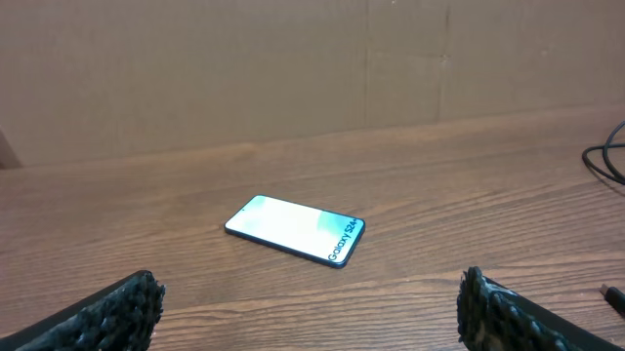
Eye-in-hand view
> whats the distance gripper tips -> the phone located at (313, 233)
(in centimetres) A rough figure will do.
26
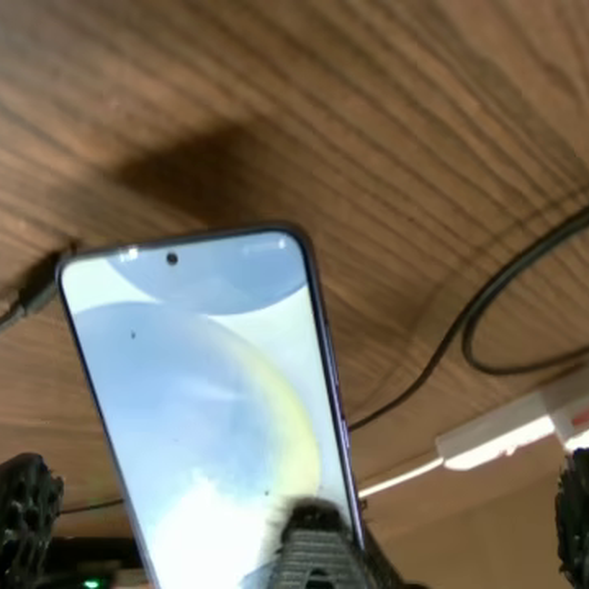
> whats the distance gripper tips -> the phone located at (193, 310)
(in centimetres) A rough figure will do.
7
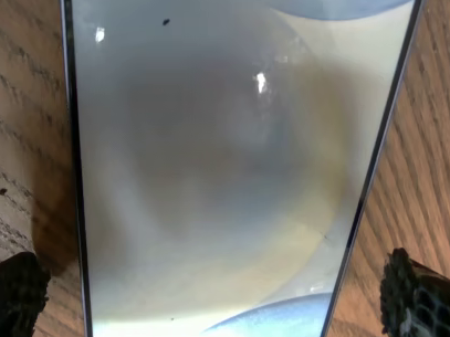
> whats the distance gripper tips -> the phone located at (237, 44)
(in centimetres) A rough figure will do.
6
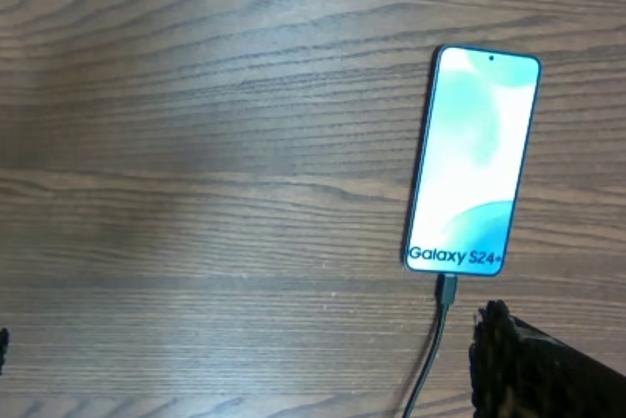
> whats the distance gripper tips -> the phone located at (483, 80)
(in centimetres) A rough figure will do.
30
